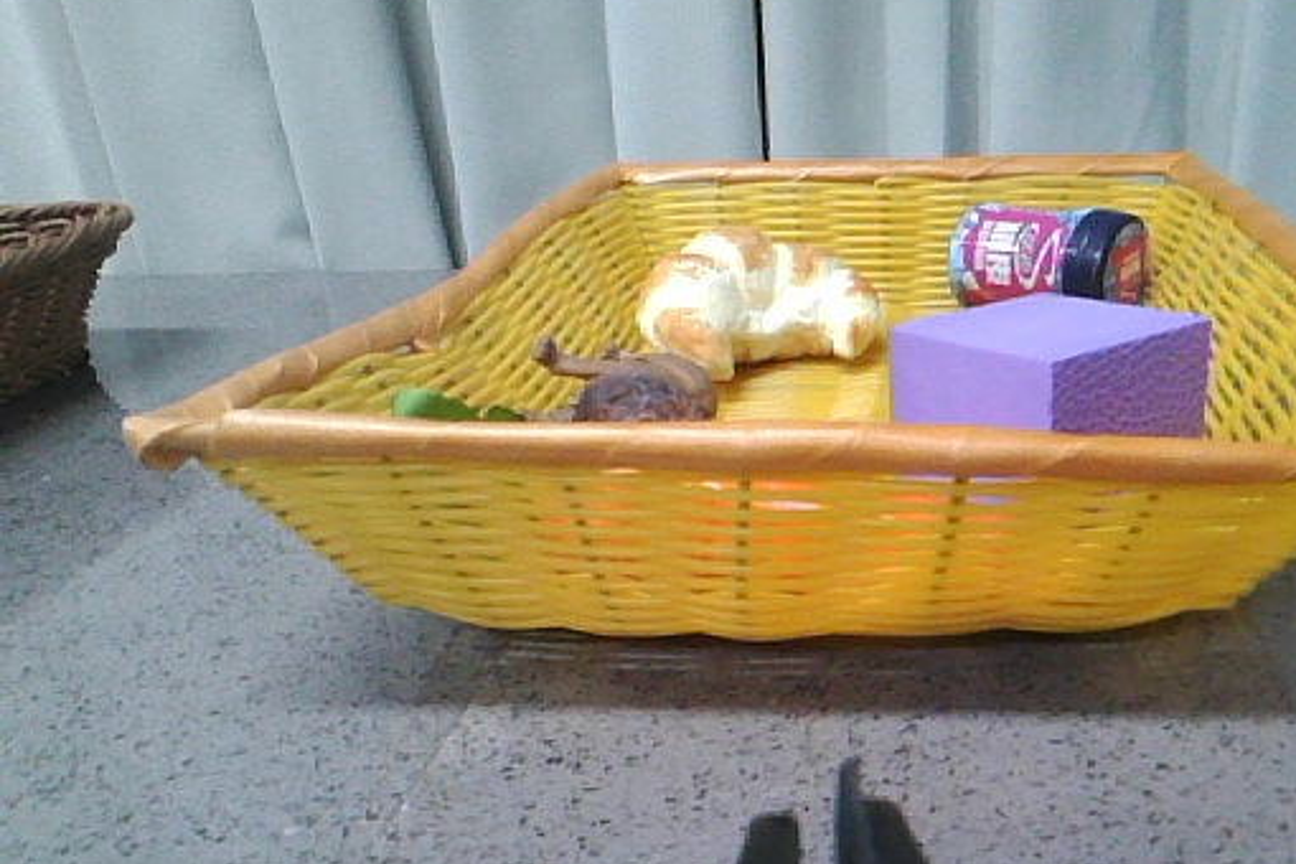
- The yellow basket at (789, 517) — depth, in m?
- Approximately 0.268 m
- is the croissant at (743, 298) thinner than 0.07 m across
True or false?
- True
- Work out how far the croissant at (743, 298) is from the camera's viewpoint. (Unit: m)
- Approximately 0.504 m
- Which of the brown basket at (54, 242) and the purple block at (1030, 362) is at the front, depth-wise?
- The purple block
